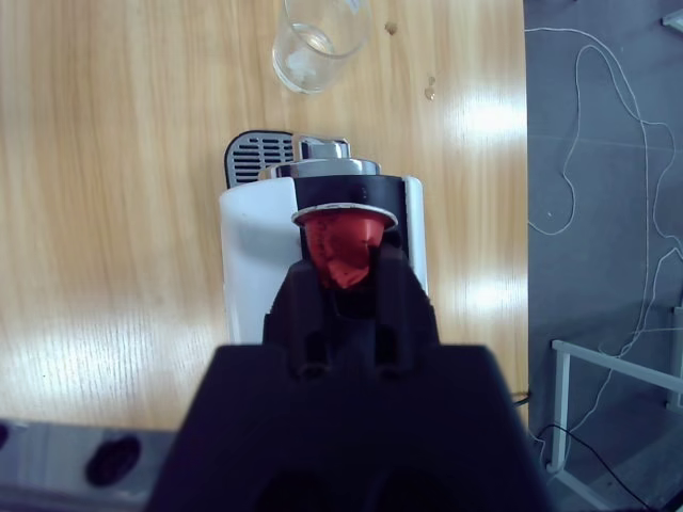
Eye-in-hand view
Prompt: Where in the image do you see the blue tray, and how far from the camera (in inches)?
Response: This photo doesn't show any blue tray.

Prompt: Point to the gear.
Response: There isn't a gear in this view.

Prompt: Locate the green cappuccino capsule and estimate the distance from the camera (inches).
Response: There isn't a green cappuccino capsule in this view.

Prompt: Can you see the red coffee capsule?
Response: Yes.

